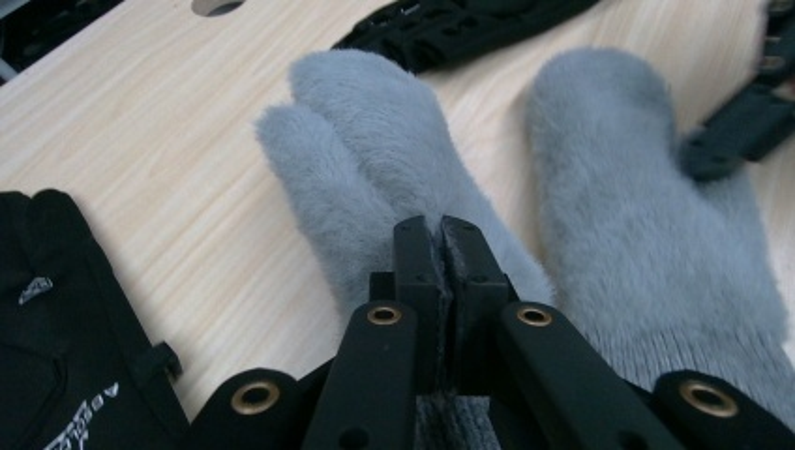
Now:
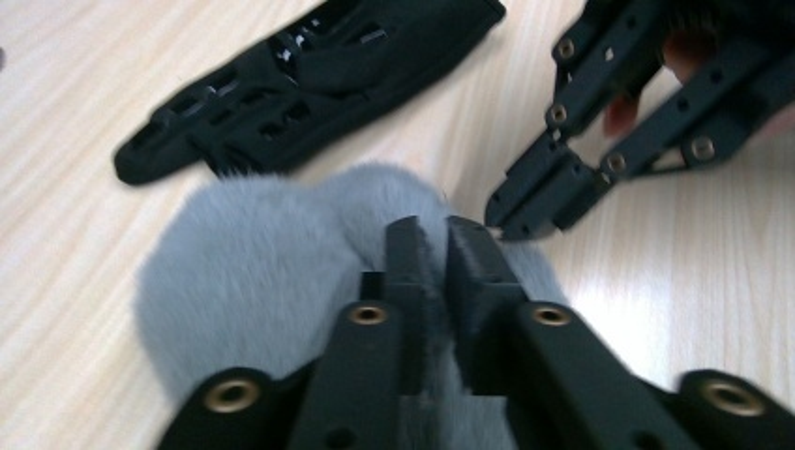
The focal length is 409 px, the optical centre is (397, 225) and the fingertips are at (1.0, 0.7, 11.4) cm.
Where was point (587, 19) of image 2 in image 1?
out of view
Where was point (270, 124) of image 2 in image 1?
[450, 28]
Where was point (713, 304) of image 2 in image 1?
out of view
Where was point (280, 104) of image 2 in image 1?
[454, 18]
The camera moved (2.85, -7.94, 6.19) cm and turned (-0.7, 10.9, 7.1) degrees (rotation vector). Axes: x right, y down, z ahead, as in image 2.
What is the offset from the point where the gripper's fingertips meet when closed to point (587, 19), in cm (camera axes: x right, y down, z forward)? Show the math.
Same point in image 1: out of view, so can't triangulate
Depth ≈ 13.6 cm
Right of the camera = (x − centre x) × depth / focal length = (587 − 397) × 13.6 / 409 = 6.3 cm
Down from the camera = (y − centre y) × depth / focal length = (19 − 225) × 13.6 / 409 = -6.8 cm
Offset = (right, down, depth) − fingertips = (6.3, -6.8, 13.6) − (1.0, 0.7, 11.4) = (5.3, -7.5, 2.2) cm
If I closed now, would that point be between the fingertips? no
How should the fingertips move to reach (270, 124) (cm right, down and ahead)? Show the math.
Same point in image 1: (450, 28)
Lens distortion: small
Without the rotation = (450, 28) rotated by (0.7, -10.9, -7.1) degrees = (347, 22)
Shift in y = 22 − 124 = -102 px
Pixels from centre = 22 − 225 = -203 px
Depth = (focal length × move down − pixels from centre × move ahead) / shift = (409 × (-7.94) − (-203) × 6.19) / (-102) = (-3247.46 − (-1256.57)) / (-102) = -1990.89 / (-102) = 19.5 cm
Right of the camera = (x − centre x) × depth / focal length = (270 − 397) × 19.5 / 409 = -6.1 cm
Down from the camera = (y − centre y) × depth / focal length = (124 − 225) × 19.5 / 409 = -4.8 cm
Offset = (right, down, depth) − fingertips = (-6.1, -4.8, 19.5) − (1.0, 0.7, 11.4) = (-7.1, -5.5, 8.1) cm
If I closed now, would that point be between the fingertips? no
